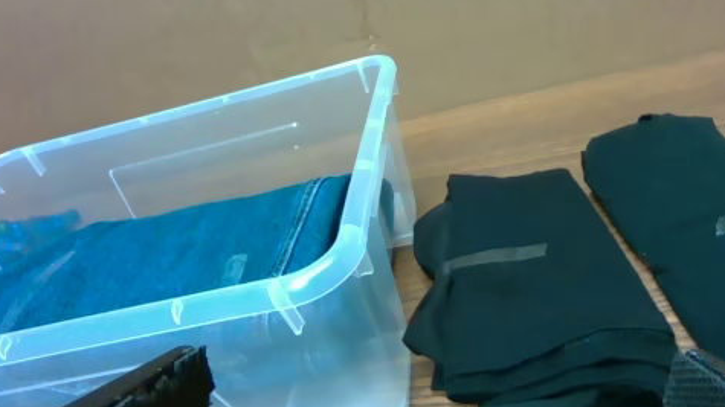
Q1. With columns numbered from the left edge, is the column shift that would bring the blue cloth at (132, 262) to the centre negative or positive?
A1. positive

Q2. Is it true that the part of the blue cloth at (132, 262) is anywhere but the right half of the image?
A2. yes

